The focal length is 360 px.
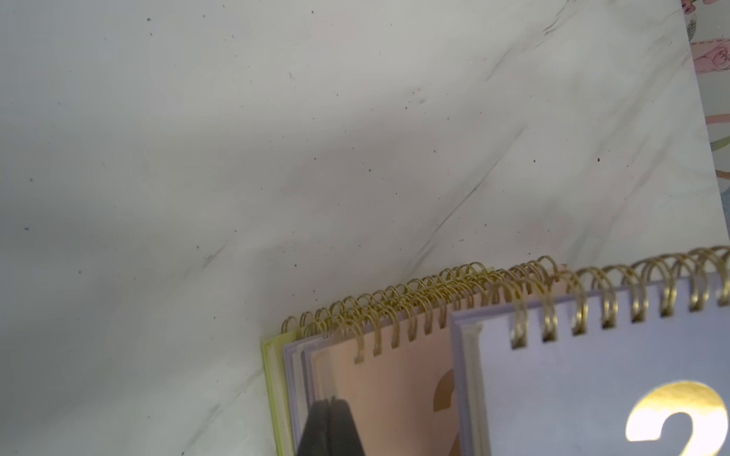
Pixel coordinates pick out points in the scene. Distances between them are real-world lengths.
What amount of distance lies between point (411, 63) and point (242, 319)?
179mm

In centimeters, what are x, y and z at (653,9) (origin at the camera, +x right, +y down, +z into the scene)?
(36.0, -25.9, 48.0)

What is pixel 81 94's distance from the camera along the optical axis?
129 mm

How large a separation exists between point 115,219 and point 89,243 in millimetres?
12

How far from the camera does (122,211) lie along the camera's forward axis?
132mm

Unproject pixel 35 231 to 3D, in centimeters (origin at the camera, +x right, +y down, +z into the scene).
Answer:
(-11.8, 0.1, 11.6)

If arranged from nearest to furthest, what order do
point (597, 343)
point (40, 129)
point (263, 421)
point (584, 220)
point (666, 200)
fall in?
point (597, 343) < point (40, 129) < point (263, 421) < point (584, 220) < point (666, 200)

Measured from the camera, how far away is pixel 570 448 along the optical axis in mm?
96

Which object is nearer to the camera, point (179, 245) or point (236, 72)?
point (179, 245)

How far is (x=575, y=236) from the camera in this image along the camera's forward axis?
0.315 m

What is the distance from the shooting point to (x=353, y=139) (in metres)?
0.200

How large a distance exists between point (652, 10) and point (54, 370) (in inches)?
26.30

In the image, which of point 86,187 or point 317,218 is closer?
point 86,187

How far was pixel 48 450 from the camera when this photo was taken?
0.114 meters

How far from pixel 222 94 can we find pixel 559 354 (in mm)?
160

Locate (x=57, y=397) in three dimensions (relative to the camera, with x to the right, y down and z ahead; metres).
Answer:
(-0.109, 0.056, 0.116)

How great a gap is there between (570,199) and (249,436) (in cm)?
29.8

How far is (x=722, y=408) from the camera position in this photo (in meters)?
0.107

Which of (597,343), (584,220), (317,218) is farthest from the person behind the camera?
(584,220)

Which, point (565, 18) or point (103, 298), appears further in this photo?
point (565, 18)

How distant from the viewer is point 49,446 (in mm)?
114

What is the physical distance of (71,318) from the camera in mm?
120

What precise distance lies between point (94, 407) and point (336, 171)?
0.141 meters
